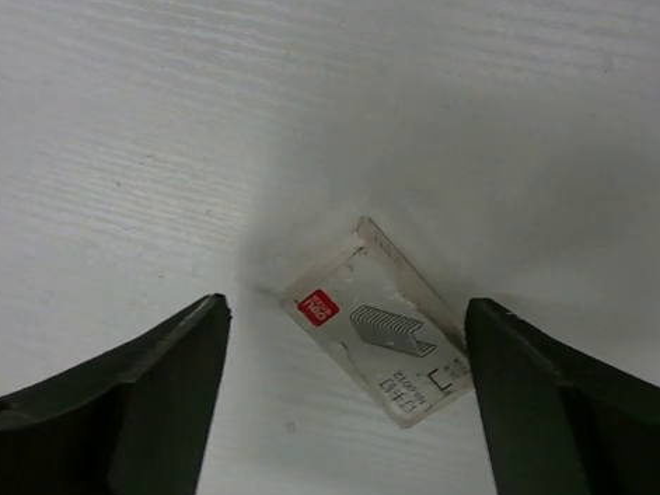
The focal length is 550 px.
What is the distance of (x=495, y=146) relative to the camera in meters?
0.136

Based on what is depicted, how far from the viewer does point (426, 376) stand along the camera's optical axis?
0.149 meters

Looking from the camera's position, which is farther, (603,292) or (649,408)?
(603,292)

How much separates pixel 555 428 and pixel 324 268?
0.232ft

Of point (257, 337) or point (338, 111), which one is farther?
point (257, 337)

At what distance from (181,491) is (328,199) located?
0.077 meters

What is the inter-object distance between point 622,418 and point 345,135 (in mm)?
95

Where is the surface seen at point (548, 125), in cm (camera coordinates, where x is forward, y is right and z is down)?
(13.3, 5.4, -3.0)

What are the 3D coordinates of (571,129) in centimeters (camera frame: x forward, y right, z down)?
(13.3, 5.9, -2.9)

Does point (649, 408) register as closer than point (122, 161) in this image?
Yes

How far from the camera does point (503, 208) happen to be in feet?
0.468

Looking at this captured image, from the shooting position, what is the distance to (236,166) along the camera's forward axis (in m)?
0.146

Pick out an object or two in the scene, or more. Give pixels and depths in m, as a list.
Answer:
- small white staple box (379, 335): 0.145 m

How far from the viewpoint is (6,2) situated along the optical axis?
13.5 centimetres

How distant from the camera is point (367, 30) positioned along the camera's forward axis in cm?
12.9

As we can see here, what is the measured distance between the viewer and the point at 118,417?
0.083 metres

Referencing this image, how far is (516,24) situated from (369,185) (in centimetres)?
5.2

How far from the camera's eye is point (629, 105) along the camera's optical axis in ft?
0.422
